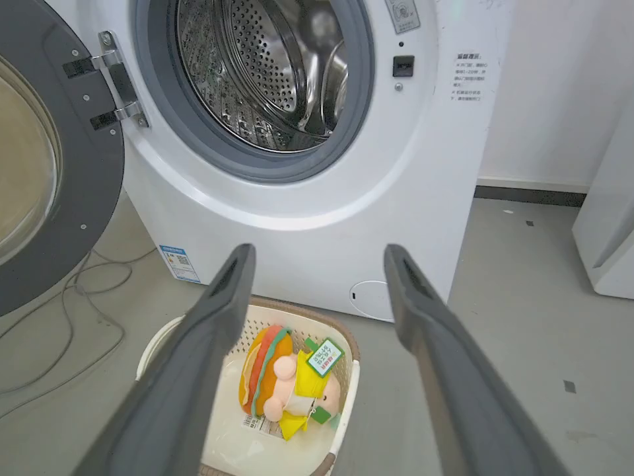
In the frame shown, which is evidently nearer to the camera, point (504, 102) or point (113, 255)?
point (504, 102)

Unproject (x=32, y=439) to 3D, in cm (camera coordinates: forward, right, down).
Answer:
(55.3, -50.9, 36.0)

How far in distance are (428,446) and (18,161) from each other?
69.6 cm

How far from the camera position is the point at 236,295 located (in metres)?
0.088

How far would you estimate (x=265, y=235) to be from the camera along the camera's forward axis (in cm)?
57.7

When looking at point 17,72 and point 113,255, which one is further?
point 113,255

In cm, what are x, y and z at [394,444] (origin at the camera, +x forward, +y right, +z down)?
(49.9, 11.8, 31.6)

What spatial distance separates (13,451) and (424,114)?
85.3 centimetres

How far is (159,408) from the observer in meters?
0.059

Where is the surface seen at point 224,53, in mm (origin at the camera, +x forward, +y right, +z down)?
(718, -207, -414)

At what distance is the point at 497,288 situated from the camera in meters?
0.704

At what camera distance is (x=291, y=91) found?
31.02 inches

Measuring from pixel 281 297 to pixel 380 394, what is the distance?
0.878 feet

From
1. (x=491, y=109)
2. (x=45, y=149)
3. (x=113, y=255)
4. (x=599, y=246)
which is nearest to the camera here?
(x=491, y=109)

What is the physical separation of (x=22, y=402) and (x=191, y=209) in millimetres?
509

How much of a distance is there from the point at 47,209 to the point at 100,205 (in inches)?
2.79

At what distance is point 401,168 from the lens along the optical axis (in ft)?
1.372

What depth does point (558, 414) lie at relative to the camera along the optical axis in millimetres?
504

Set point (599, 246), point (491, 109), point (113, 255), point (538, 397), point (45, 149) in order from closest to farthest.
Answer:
1. point (491, 109)
2. point (45, 149)
3. point (538, 397)
4. point (599, 246)
5. point (113, 255)

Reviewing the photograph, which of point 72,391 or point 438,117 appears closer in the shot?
point 438,117

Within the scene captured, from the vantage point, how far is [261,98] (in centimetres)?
78.9

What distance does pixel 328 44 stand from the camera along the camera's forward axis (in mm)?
703

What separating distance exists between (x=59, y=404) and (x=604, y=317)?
106.1 cm
